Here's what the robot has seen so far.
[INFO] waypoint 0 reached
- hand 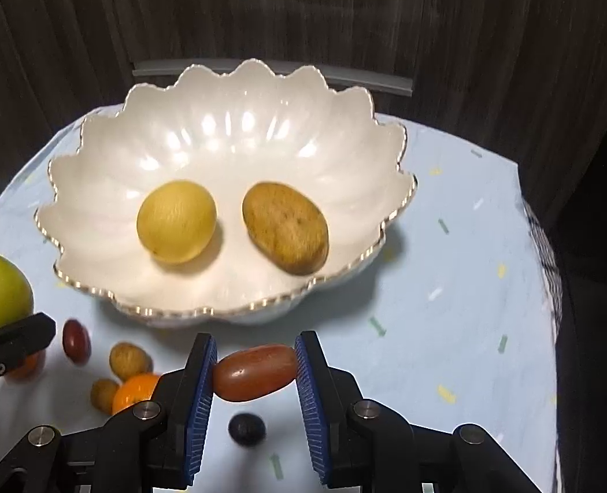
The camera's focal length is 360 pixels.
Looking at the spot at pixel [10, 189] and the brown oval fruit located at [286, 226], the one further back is the spot at pixel [10, 189].
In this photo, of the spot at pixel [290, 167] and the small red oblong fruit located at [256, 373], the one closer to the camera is the small red oblong fruit located at [256, 373].
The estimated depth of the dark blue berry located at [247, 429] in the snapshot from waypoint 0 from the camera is 0.180 metres.
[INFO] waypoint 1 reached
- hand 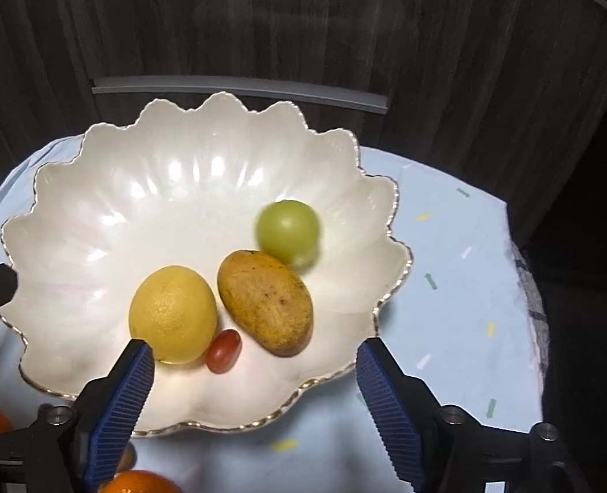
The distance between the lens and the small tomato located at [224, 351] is 0.211 metres.
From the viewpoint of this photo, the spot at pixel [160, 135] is 0.297 metres away.
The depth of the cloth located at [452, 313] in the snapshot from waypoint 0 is 0.237 metres.
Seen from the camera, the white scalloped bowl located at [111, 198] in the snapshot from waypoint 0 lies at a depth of 0.278 metres.
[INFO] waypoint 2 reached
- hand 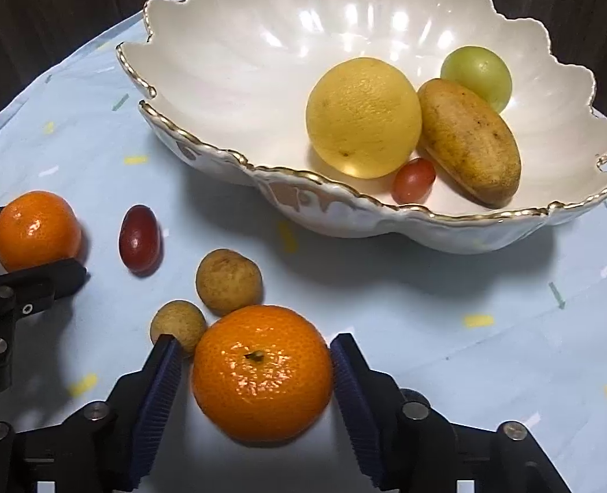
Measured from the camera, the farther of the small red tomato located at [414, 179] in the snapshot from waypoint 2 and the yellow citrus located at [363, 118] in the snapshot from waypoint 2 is the small red tomato.
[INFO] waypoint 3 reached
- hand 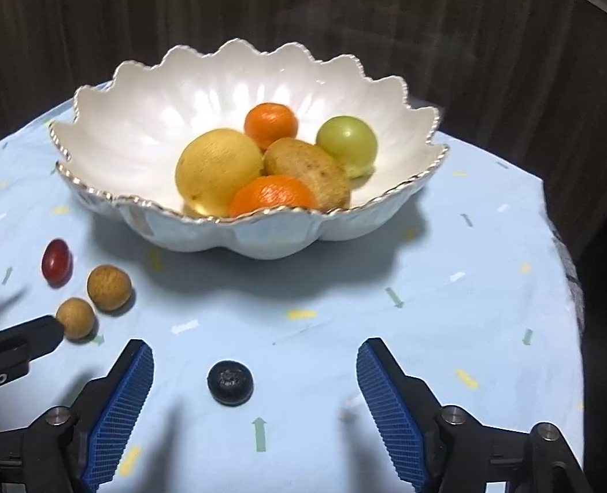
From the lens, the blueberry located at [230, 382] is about 0.150 metres away.
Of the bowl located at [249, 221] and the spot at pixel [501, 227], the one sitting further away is the spot at pixel [501, 227].
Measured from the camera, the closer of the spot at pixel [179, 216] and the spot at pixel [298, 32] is the spot at pixel [179, 216].
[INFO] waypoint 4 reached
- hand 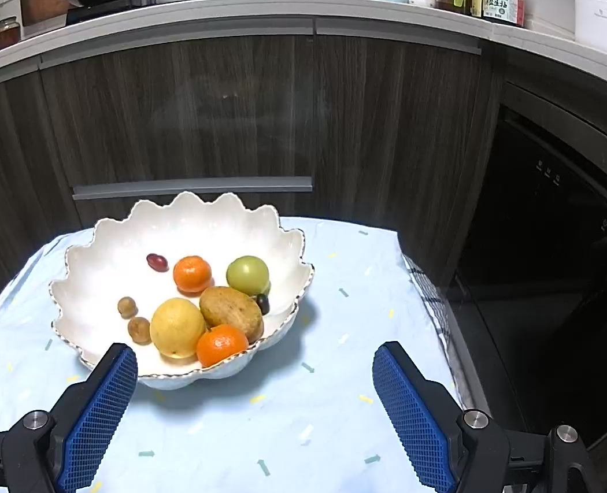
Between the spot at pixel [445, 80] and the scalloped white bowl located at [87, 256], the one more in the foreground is the scalloped white bowl located at [87, 256].
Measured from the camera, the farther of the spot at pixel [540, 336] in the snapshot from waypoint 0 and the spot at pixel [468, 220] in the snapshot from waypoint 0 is the spot at pixel [468, 220] in the snapshot from waypoint 0.
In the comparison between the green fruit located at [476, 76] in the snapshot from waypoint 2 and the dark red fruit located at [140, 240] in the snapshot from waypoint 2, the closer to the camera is the dark red fruit.
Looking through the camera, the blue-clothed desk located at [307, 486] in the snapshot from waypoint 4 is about 0.238 metres away.
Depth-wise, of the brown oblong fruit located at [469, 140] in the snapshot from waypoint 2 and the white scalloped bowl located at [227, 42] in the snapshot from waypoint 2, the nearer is the brown oblong fruit.
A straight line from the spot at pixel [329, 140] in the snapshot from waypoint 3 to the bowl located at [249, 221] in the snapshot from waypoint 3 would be 0.127 metres long.
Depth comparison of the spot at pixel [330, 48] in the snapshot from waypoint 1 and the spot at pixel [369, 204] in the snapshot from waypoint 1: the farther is the spot at pixel [330, 48] in the snapshot from waypoint 1.
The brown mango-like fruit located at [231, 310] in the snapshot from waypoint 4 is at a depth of 0.341 metres.
